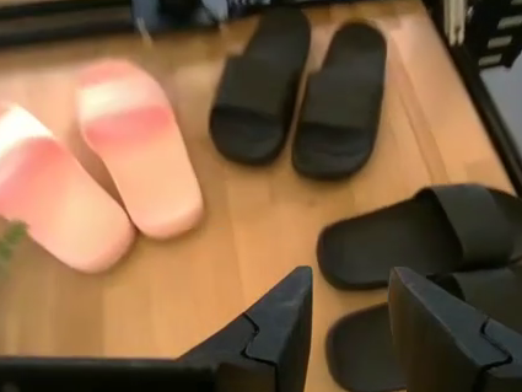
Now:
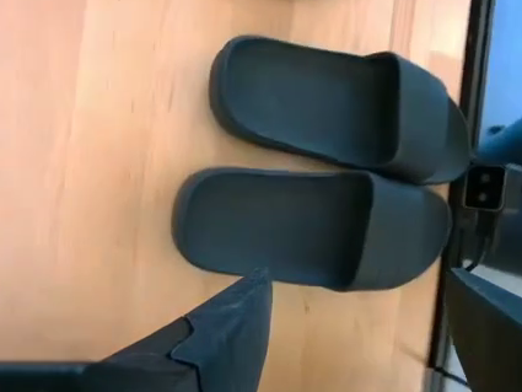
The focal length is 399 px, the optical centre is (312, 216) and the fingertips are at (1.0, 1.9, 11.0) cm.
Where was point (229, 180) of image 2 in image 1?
[357, 319]
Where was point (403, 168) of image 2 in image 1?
[479, 258]
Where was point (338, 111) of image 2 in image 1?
[411, 241]
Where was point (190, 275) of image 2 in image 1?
out of view
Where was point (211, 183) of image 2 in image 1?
[345, 328]
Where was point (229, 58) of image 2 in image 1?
[323, 244]
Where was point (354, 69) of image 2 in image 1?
[411, 209]
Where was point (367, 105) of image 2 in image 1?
[429, 227]
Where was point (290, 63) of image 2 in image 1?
[363, 227]
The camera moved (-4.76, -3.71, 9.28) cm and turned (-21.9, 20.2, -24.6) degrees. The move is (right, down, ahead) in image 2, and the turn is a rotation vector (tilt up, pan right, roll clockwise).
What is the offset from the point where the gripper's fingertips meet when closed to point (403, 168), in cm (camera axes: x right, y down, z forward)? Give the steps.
Match in image 1: (479, 258)
Lens distortion: small
Without the rotation = (479, 258) rotated by (21.9, -20.2, 24.6) degrees = (334, 142)
Parallax in x = 334 - 403 = -69 px
Pixels from centre = 334 - 312 = 22 px
Depth = (focal length × move right - pixels from centre × move ahead) / parallax = (399 × (-4.76) - 22 × 9.28) / (-69) = (-1899.24 - 204.16) / (-69) = -2103.4 / (-69) = 30.5 cm
Right of the camera = (x - centre x) × depth / focal length = (403 - 312) × 30.5 / 399 = 7.0 cm
Down from the camera = (y - centre y) × depth / focal length = (168 - 216) × 30.5 / 399 = -3.7 cm
Offset = (right, down, depth) - fingertips = (7.0, -3.7, 30.5) - (1.0, 1.9, 11.0) = (6.0, -5.6, 19.5) cm
Between the fingers? no
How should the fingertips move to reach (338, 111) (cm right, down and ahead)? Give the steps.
Match in image 1: (411, 241)
Lens distortion: small
Without the rotation = (411, 241) rotated by (21.9, -20.2, 24.6) degrees = (286, 98)
Parallax in x = 286 - 338 = -52 px
Pixels from centre = 286 - 312 = -26 px
Depth = (focal length × move right - pixels from centre × move ahead) / parallax = (399 × (-4.76) - (-26) × 9.28) / (-52) = (-1899.24 - (-241.28)) / (-52) = -1657.96 / (-52) = 31.9 cm
Right of the camera = (x - centre x) × depth / focal length = (338 - 312) × 31.9 / 399 = 2.1 cm
Down from the camera = (y - centre y) × depth / focal length = (111 - 216) × 31.9 / 399 = -8.4 cm
Offset = (right, down, depth) - fingertips = (2.1, -8.4, 31.9) - (1.0, 1.9, 11.0) = (1.1, -10.3, 20.9) cm
Between the fingers? no
